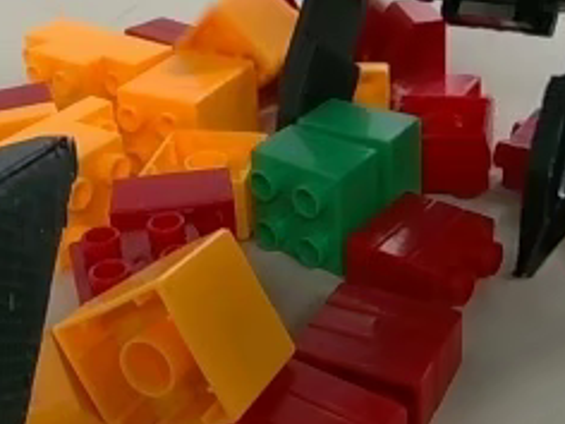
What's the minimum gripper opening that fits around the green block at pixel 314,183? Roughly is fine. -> ~0.03 meters
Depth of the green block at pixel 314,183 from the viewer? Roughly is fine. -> ~0.25 meters
